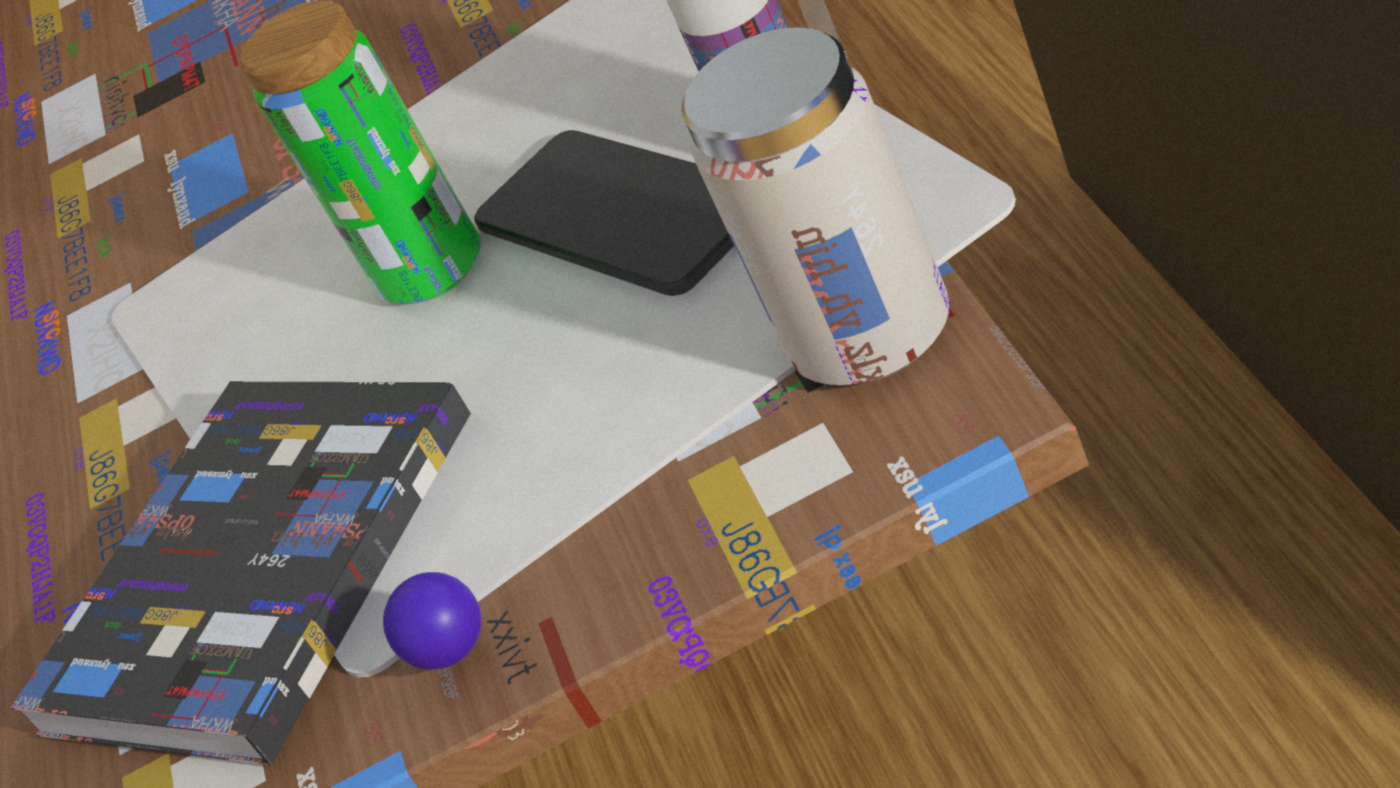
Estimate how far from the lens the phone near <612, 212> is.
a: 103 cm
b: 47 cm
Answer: a
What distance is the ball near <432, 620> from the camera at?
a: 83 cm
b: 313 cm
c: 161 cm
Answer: a
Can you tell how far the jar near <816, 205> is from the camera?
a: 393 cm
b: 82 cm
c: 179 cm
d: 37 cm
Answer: b
